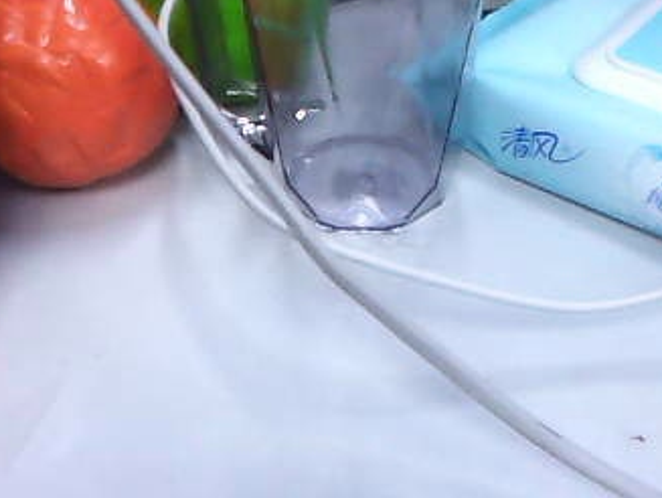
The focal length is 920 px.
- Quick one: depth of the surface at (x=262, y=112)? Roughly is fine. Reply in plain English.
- The range from the camera to the surface at (x=262, y=112) is 34 centimetres.
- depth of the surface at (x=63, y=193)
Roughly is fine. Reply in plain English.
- Seen from the camera, the surface at (x=63, y=193) lies at a depth of 34 centimetres.
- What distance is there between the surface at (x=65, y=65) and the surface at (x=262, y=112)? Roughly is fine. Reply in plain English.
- distance from the surface at (x=65, y=65) to the surface at (x=262, y=112) is roughly 7 centimetres
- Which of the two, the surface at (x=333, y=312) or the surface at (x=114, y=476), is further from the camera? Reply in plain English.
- Between the surface at (x=333, y=312) and the surface at (x=114, y=476), the object deeper in the scene is the surface at (x=333, y=312).
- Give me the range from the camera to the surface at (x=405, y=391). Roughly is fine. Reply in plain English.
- The range from the camera to the surface at (x=405, y=391) is 27 centimetres.
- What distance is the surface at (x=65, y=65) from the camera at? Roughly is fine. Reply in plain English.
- The surface at (x=65, y=65) sits 30 centimetres from the camera.
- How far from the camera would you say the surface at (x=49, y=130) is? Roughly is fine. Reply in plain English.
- Along the camera's viewing axis, the surface at (x=49, y=130) is 31 centimetres out.
